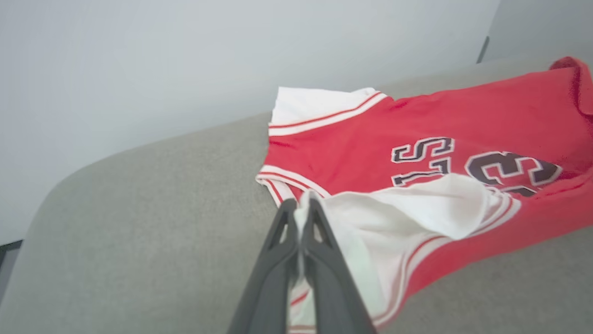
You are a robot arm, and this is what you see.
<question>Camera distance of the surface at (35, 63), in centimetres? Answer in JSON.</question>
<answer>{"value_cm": 48.1}</answer>
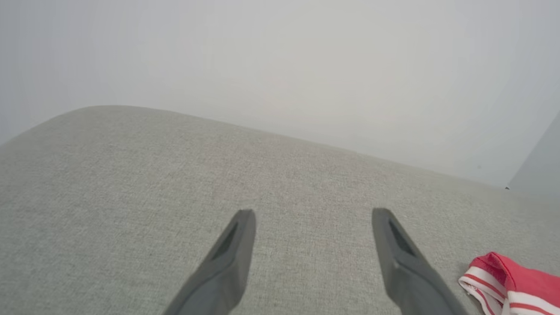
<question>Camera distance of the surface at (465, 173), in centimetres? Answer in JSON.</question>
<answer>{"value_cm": 67.1}</answer>
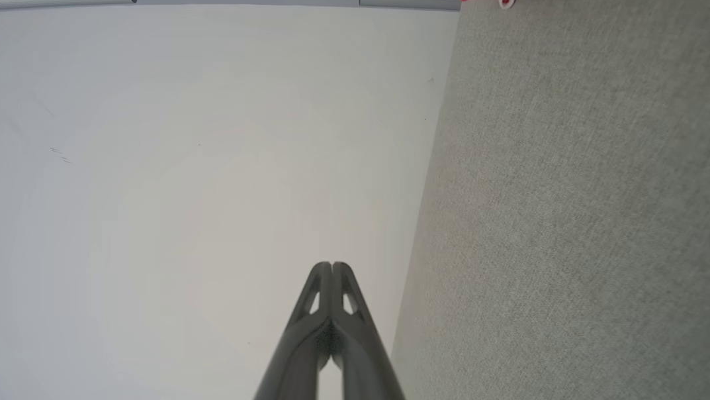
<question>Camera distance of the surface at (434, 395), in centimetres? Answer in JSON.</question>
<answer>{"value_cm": 33.5}</answer>
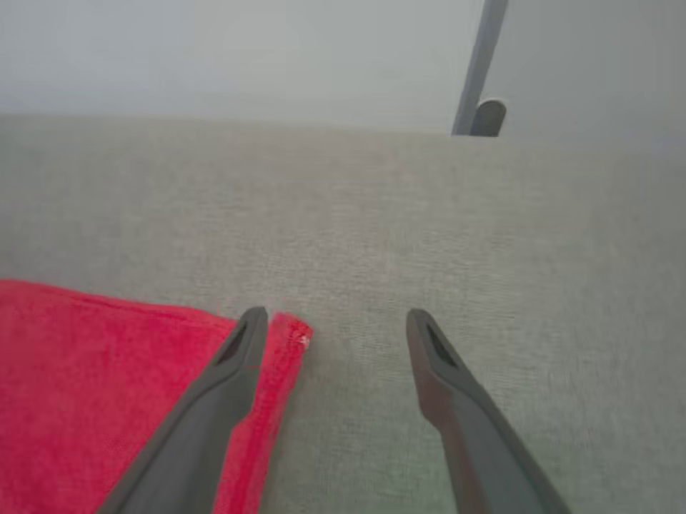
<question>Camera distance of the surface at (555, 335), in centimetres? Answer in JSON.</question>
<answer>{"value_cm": 19.4}</answer>
